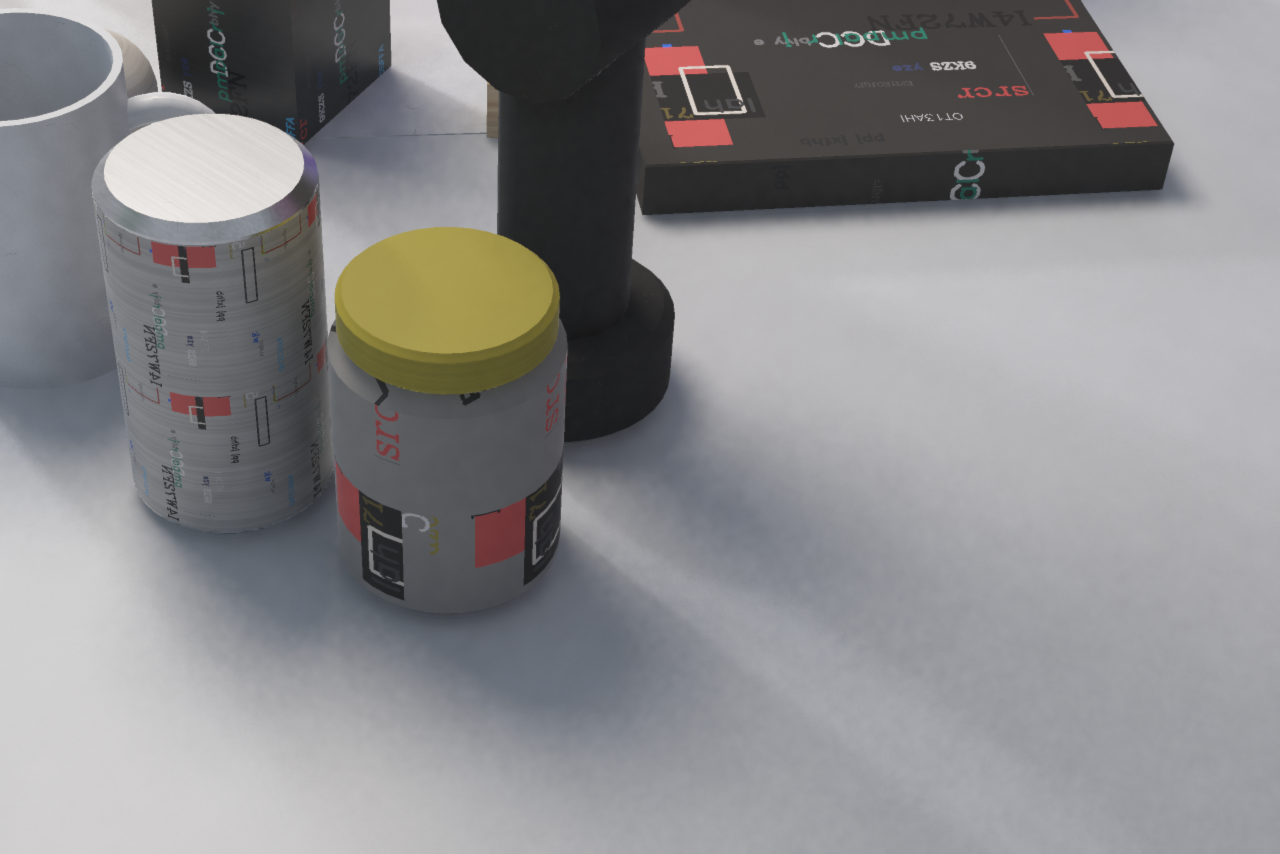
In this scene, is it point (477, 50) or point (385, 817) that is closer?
point (385, 817)

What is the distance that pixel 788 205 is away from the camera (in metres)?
0.815

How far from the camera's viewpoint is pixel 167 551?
65.2cm

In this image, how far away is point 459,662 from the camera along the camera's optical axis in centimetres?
62.2

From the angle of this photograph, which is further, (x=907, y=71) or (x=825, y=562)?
(x=907, y=71)

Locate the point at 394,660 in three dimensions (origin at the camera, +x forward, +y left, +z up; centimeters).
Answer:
(62.1, 7.5, -7.1)

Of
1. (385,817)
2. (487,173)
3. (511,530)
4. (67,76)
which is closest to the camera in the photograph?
(385,817)

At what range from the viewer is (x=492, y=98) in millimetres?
832

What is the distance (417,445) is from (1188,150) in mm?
428

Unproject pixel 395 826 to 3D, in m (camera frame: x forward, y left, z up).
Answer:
(0.574, 0.069, -0.112)

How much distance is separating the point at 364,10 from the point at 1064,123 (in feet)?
0.956

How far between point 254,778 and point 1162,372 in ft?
1.200

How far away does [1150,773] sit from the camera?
0.604m

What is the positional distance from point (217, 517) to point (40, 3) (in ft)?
1.190

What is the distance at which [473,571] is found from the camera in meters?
0.620

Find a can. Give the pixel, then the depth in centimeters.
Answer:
[218, 319], 59.8 centimeters

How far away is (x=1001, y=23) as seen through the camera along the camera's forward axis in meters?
0.892

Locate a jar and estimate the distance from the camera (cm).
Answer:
(448,418), 57.8 cm

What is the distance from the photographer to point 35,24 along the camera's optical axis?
0.696 m
